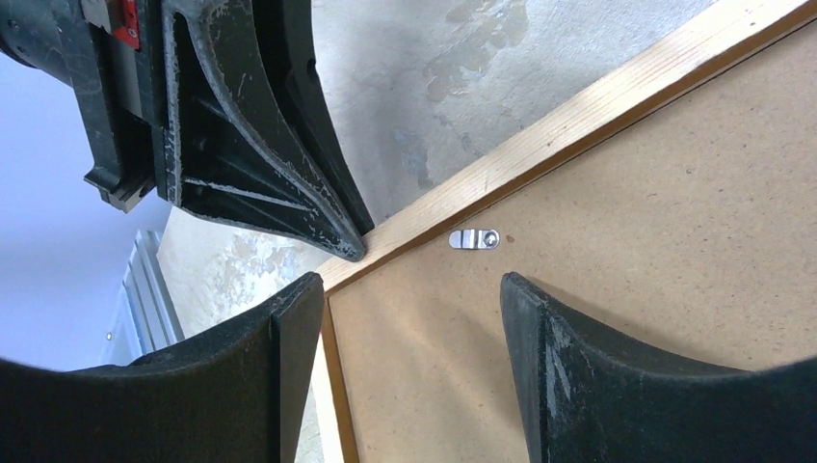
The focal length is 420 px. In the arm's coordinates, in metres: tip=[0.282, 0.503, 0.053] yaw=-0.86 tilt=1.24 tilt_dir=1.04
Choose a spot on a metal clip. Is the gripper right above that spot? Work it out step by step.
Metal clip: pixel (475, 238)
Going straight down, the gripper lands at: (457, 286)
Gap right in the image: about 0.009 m
Gap up in the image: about 0.018 m
Image right, in the arm's axes = (cos(yaw), sin(yaw)) = (cos(-0.86), sin(-0.86)) = (0.652, -0.758)
Image up, in the arm's axes = (-sin(yaw), cos(yaw)) = (0.758, 0.652)
Move = gap right * image right + gap up * image up = 0.009 * (0.652, -0.758) + 0.018 * (0.758, 0.652) = (0.020, 0.005) m
Goal = tip + move = (0.282, 0.503) + (0.020, 0.005) = (0.302, 0.508) m
Length of the move = sqrt(0.020^2 + 0.005^2) = 0.021 m
Lined up (within 0.02 m)? 0.021 >= 0.02, so no
